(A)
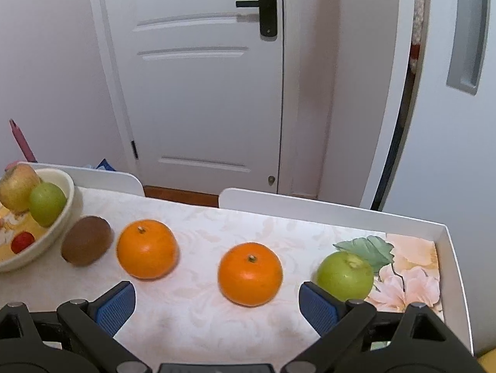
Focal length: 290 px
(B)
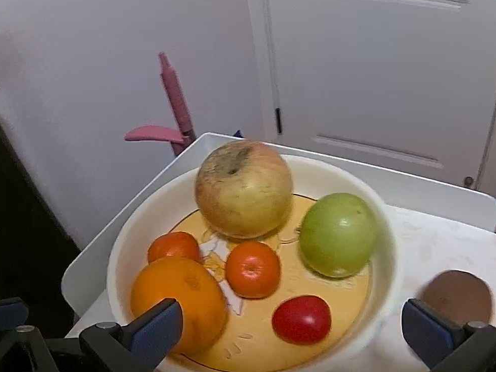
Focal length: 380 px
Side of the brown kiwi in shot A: left.
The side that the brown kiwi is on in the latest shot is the right.
